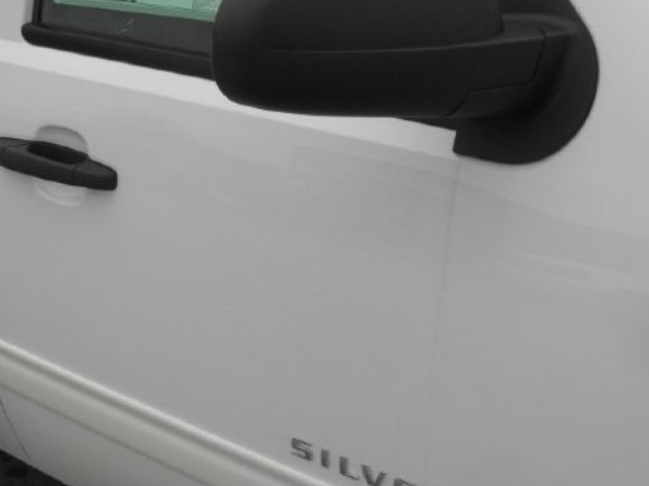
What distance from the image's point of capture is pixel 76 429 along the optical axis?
1952mm

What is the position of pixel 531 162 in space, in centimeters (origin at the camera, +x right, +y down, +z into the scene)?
(24, -9, 132)

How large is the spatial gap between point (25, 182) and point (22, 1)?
32 centimetres

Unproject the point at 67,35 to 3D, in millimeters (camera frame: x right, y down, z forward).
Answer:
(-425, -343, 1839)

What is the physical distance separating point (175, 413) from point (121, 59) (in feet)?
1.85

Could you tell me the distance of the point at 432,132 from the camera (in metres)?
1.41

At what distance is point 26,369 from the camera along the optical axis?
6.48 ft

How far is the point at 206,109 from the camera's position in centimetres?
161

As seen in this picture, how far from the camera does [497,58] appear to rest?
3.99 ft

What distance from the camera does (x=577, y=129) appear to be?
1.29m

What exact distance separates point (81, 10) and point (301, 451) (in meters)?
0.82

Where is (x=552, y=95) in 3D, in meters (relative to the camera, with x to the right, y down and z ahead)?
(0.26, -0.17, 1.30)

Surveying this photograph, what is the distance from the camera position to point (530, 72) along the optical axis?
126 cm

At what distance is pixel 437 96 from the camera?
1.20 m

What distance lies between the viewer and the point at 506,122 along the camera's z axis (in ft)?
4.38
